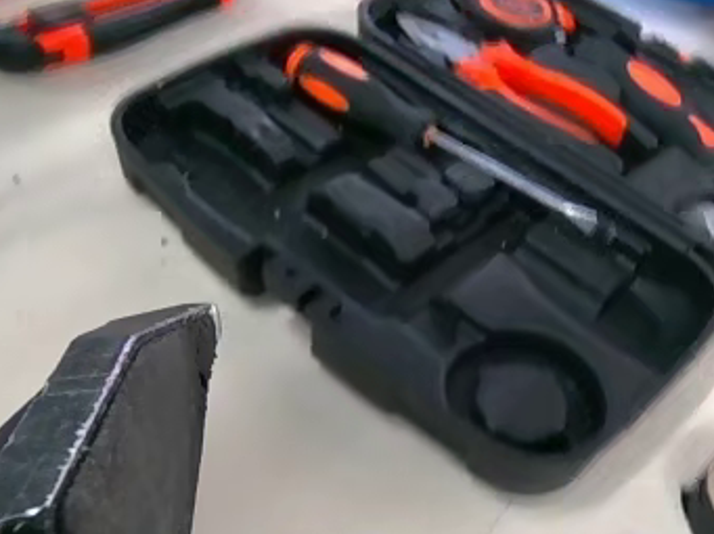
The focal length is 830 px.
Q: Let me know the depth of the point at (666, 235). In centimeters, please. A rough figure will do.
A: 33
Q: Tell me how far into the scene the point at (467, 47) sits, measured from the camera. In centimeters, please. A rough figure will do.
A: 43
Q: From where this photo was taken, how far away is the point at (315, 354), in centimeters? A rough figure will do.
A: 30
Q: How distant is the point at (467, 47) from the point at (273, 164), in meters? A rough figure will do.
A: 0.14
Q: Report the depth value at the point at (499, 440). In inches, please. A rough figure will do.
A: 10
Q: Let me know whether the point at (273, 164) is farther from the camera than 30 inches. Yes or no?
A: no
